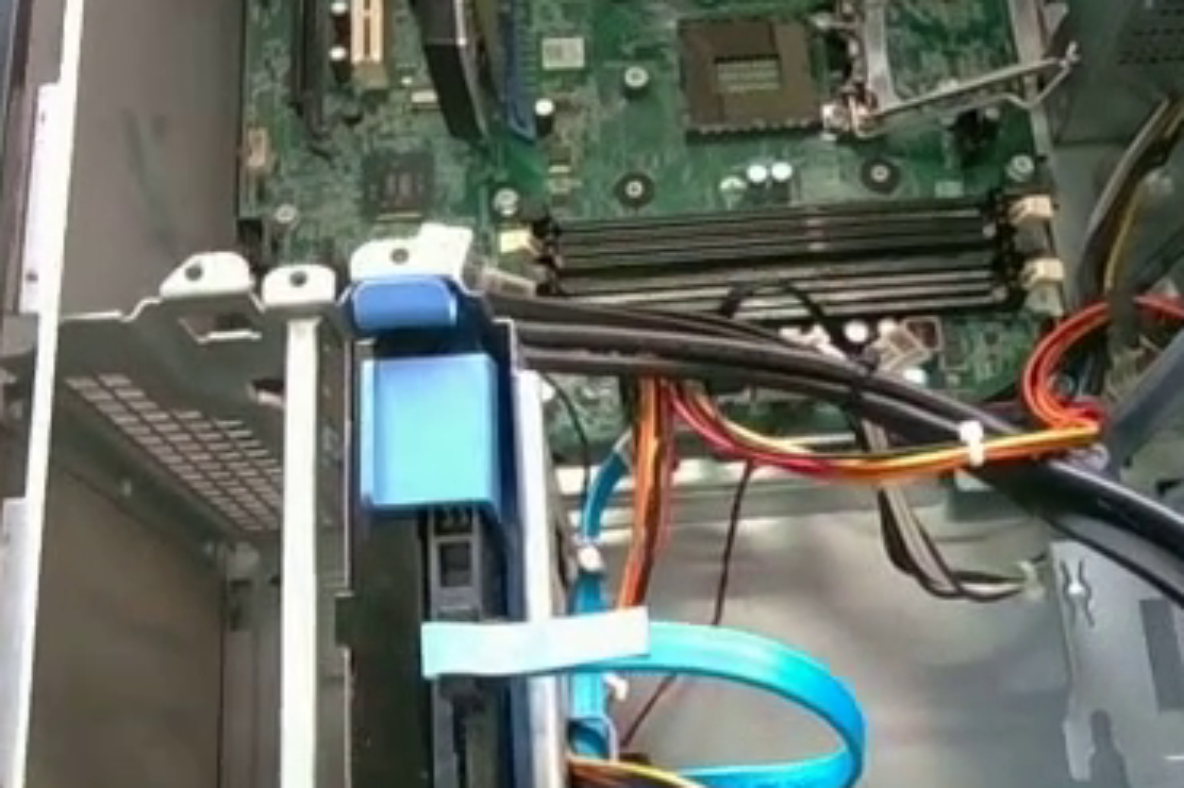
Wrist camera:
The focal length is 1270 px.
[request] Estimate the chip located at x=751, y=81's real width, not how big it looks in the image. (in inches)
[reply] Approximately 1.6 in
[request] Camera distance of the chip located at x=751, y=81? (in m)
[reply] Approximately 0.394 m
